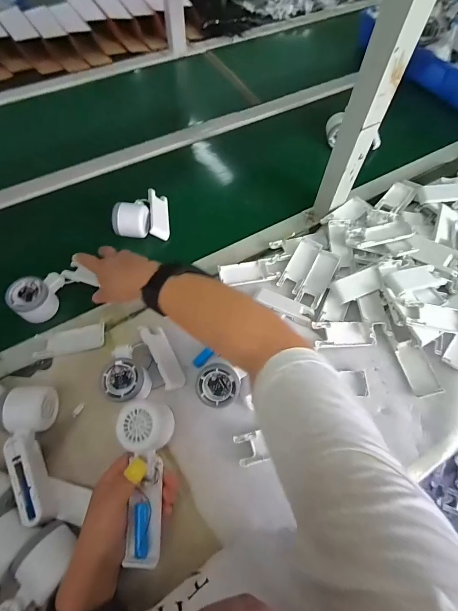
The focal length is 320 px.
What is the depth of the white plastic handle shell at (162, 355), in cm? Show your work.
Endpoints: (148, 327), (177, 389)
Real size ≈ 10.2 cm
Apparent size = √((177 − 148)² + (389 − 327)²) = 68 px
Depth = focal length × real size ÷ apparent size = 320 × 10.2 ÷ 68 = 48.0 cm
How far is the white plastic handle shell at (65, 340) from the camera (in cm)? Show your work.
Endpoints: (34, 354), (104, 338)
Real size ≈ 11.2 cm
Apparent size = √((104 − 34)² + (354 − 338)²) = 72 px
Depth = focal length × real size ÷ apparent size = 320 × 11.2 ÷ 72 = 49.8 cm
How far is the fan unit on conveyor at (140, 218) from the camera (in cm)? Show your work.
Endpoints: (111, 215), (169, 215)
Real size ≈ 11.0 cm
Apparent size = 169 − 111 = 58 px
Depth = focal length × real size ÷ apparent size = 320 × 11.0 ÷ 58 = 60.7 cm
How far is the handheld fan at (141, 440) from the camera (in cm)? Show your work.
Endpoints: (145, 399), (145, 569)
Real size ≈ 19.5 cm
Apparent size = 569 − 399 = 170 px
Depth = focal length × real size ÷ apparent size = 320 × 19.5 ÷ 170 = 36.7 cm
